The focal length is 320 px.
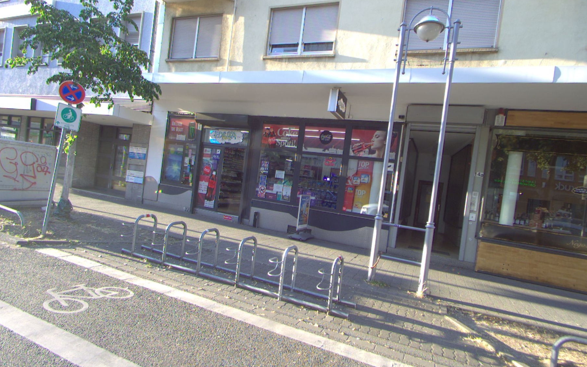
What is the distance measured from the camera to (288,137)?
372 inches

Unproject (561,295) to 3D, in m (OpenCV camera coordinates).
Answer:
(5.27, 2.12, 6.22)

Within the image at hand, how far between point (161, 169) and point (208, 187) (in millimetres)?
2175

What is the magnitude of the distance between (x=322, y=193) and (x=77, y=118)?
6.70m

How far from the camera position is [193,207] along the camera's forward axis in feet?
35.2

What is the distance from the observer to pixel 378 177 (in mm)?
8454

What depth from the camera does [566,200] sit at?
14.5 m

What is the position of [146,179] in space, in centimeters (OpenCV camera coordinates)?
(-529, -12, 1165)

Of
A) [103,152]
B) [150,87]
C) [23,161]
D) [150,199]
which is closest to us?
[150,87]

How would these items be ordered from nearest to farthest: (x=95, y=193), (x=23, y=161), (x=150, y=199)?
(x=23, y=161) → (x=150, y=199) → (x=95, y=193)

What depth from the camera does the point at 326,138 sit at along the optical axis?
8947mm

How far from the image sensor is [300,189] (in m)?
9.32

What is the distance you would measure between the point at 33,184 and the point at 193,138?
4.48 m

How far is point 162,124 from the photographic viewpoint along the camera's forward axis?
11514 mm

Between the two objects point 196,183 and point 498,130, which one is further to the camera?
point 196,183

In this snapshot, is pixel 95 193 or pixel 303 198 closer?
pixel 303 198

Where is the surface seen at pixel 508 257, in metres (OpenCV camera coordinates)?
(4.79, 1.59, 7.08)

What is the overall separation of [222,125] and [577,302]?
9.58 metres

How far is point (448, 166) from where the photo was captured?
1277 centimetres

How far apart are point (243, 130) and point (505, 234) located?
741 centimetres

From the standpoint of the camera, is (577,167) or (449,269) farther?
(577,167)

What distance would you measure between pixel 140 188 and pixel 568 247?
12.4 m

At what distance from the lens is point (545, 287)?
21.8 ft
